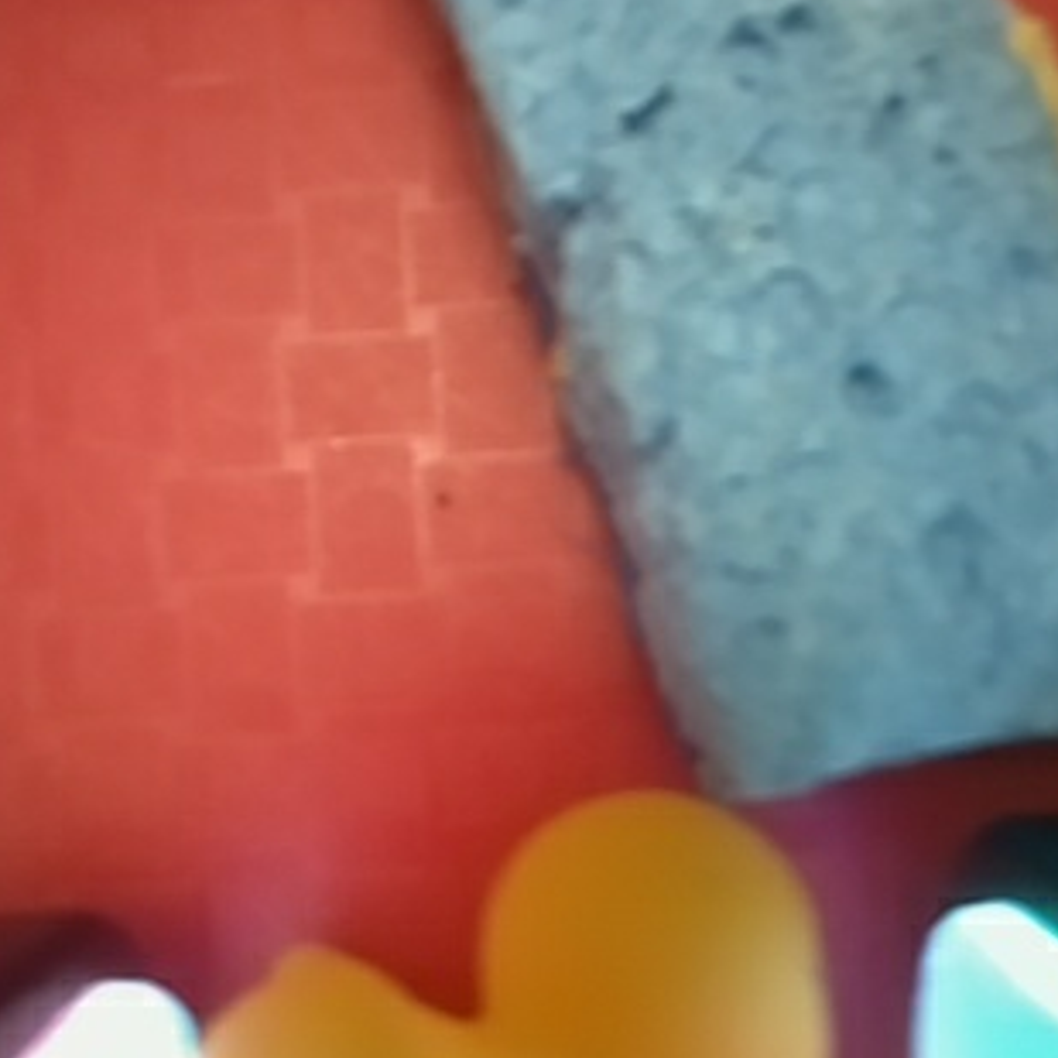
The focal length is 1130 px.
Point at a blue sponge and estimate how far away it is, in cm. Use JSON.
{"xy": [919, 532], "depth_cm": 5.1}
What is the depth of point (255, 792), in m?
0.07
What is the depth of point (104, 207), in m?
0.07
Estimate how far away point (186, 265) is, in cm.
7.4
